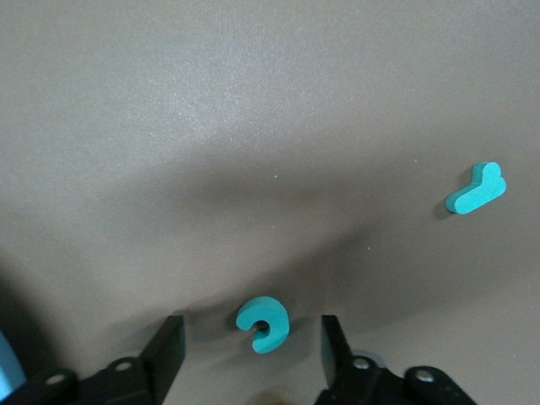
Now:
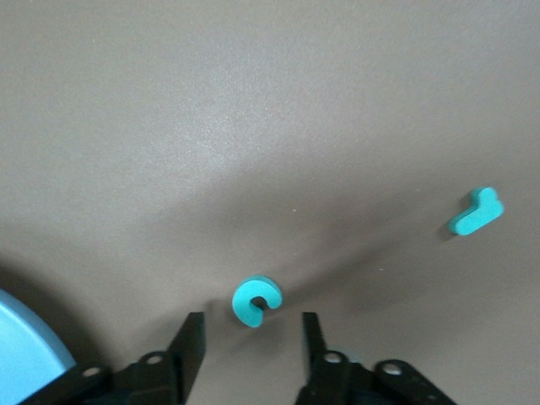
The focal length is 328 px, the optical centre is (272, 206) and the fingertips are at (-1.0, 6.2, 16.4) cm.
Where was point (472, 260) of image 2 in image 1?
[468, 241]
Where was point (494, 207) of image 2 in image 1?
[497, 184]
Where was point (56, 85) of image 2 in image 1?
out of view
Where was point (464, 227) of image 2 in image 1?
[463, 205]
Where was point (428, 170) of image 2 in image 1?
[428, 138]
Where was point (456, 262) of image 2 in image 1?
[452, 244]
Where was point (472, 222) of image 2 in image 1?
[472, 200]
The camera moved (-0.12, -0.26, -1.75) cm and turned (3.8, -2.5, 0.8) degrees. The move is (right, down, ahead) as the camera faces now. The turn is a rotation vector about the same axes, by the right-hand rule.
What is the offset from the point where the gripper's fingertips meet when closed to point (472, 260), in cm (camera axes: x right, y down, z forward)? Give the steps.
Match in image 1: (468, 241)
Lens distortion: small
With the camera's turn undone = (468, 241) rotated by (-3.8, 2.5, -0.8) degrees = (491, 262)
Shift in x = 491 − 472 = 19 px
Pixels from centre = 491 − 272 = 219 px
Depth = (focal length × move right − pixels from centre × move ahead) / shift = (328 × (-0.12) − 219 × (-1.75)) / 19 = (-39.36 − (-383.25)) / 19 = 343.89 / 19 = 18.1 cm
Right of the camera = (x − centre x) × depth / focal length = (472 − 272) × 18.1 / 328 = 11.0 cm
Down from the camera = (y − centre y) × depth / focal length = (260 − 206) × 18.1 / 328 = 3.0 cm
Offset = (right, down, depth) − fingertips = (11.0, 3.0, 18.1) − (-1.0, 6.2, 16.4) = (12.0, -3.2, 1.7) cm
If I closed now, would that point be between the fingertips? no
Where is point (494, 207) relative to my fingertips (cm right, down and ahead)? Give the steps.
Match in image 1: (497, 184)
Lens distortion: small
With the camera's turn undone = (497, 184) rotated by (-3.8, 2.5, -0.8) degrees = (518, 202)
Shift in x = 518 − 494 = 24 px
Pixels from centre = 518 − 272 = 246 px
Depth = (focal length × move right − pixels from centre × move ahead) / shift = (328 × (-0.12) − 246 × (-1.75)) / 24 = (-39.36 − (-430.5)) / 24 = 391.14 / 24 = 16.3 cm
Right of the camera ≈ 11.2 cm
Down from the camera ≈ 0.0 cm
Offset = (right, down, depth) − fingertips = (11.2, 0.0, 16.3) − (-1.0, 6.2, 16.4) = (12.2, -6.2, -0.1) cm
If I closed now, would that point be between the fingertips? no
